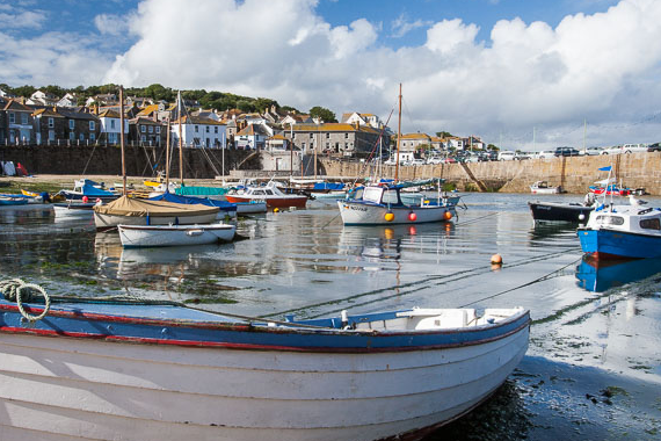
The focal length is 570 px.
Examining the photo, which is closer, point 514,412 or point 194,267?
point 514,412

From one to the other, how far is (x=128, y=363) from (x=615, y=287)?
15.5 m

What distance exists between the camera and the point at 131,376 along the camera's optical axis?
426 cm

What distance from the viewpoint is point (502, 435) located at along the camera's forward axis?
6.84 metres

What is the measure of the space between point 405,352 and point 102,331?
278 centimetres

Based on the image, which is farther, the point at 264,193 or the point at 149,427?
the point at 264,193

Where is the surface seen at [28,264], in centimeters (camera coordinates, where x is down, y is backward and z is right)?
(142, -1775, -981)

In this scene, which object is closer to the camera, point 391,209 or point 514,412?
point 514,412

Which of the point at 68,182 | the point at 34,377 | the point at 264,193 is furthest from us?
the point at 68,182

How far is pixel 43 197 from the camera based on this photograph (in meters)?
45.9

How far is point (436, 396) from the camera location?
6.07m

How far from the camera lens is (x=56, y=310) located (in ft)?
13.2

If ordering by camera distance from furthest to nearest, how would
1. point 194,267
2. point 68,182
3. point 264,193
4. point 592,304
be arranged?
point 68,182 > point 264,193 > point 194,267 > point 592,304

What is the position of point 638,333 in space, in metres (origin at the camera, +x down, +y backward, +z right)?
(2.20, -11.55, 5.92)

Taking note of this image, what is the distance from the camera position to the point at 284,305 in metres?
12.8

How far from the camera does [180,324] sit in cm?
425

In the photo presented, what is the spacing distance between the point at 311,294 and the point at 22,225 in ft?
73.7

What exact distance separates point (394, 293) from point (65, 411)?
11217 millimetres

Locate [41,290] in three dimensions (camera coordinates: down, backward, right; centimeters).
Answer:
(54, -421, -222)

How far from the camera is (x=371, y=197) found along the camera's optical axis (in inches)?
1384

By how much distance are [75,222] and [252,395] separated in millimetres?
31779

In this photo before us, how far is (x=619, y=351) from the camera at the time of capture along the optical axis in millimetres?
10333

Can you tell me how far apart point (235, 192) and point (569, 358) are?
3920 centimetres
